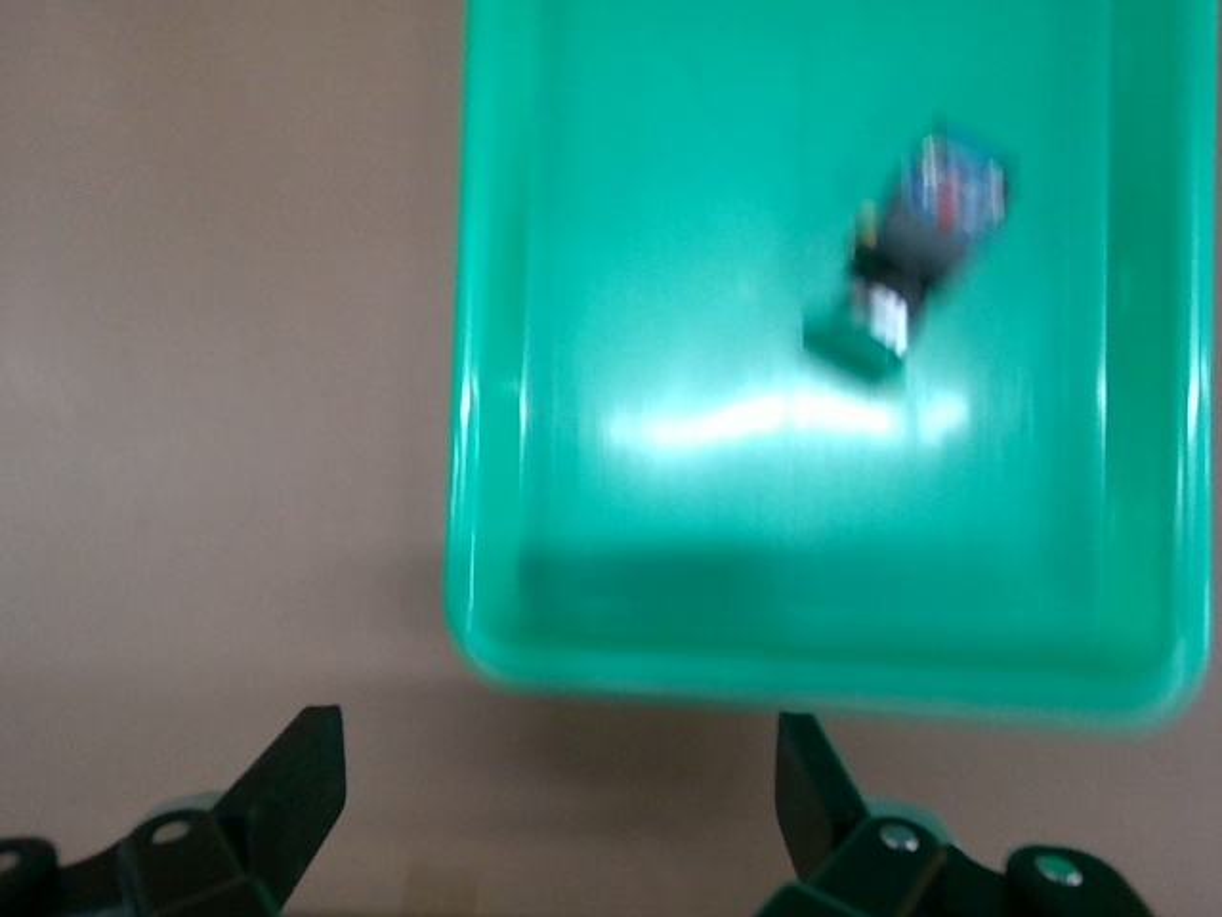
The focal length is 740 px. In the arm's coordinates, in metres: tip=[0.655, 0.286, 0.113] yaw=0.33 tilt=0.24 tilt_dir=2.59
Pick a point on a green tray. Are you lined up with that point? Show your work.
Green tray: at (707, 514)
Going straight down, the gripper lands at: (620, 656)
Error right in the image ≈ 0.029 m
Error up in the image ≈ 0.046 m
Image right, in the arm's axes = (cos(yaw), sin(yaw)) = (cos(0.33), sin(0.33)) = (0.946, 0.324)
Image up, in the arm's axes = (-sin(yaw), cos(yaw)) = (-0.324, 0.946)
Move = error right × image right + error up × image up = 0.029 × (0.946, 0.324) + 0.046 × (-0.324, 0.946) = (0.013, 0.053) m
Target = tip + move = (0.655, 0.286) + (0.013, 0.053) = (0.668, 0.339) m
Length of the move = √(0.013² + 0.053²) = 0.055 m
Lined up (within 0.02 m)? 0.055 ≥ 0.02, so no
